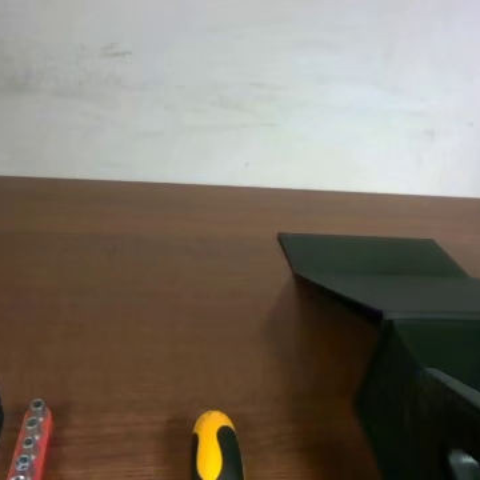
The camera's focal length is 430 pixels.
1. One statement says the red bit holder at x=36, y=431 is right of the image centre; another says it is left. Which should be rejected, the first or the second?
The first
2. Assuming x increases rightward, does the red bit holder at x=36, y=431 have a larger x-coordinate than the image's centre pixel?
No
